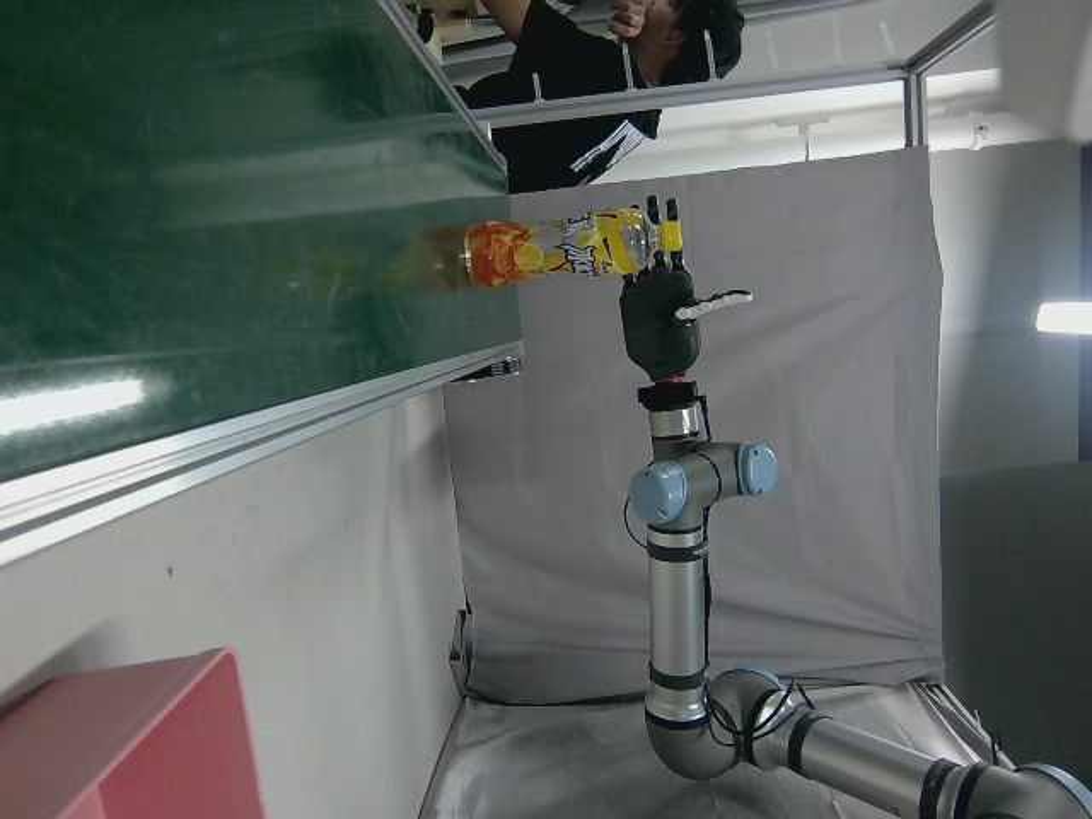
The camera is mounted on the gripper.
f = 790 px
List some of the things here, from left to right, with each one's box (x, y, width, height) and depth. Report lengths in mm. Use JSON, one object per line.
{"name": "pink box", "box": [0, 648, 264, 171], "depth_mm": 479}
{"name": "gray curtain", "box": [445, 150, 497, 553], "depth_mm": 1509}

